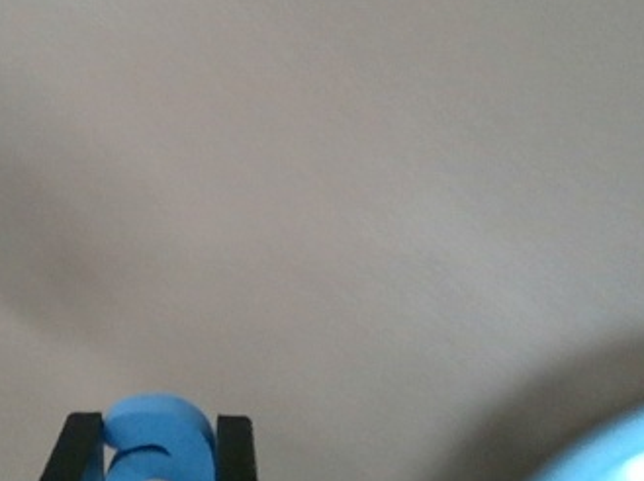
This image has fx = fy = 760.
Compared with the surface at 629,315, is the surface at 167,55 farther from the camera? No.
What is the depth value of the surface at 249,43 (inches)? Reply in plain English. Maybe 8.8 inches.
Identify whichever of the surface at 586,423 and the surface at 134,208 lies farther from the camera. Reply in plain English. It's the surface at 586,423.
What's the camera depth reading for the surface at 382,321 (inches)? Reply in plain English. The camera is 9.8 inches from the surface at 382,321.
